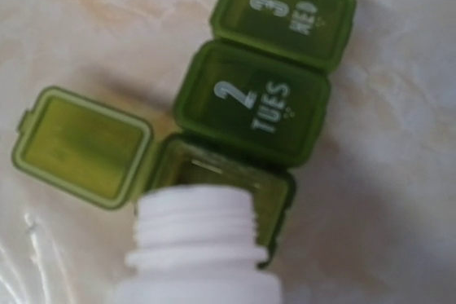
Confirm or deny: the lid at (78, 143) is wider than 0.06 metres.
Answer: no
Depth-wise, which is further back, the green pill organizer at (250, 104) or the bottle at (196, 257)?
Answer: the green pill organizer
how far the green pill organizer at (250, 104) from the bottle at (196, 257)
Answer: 0.053 metres
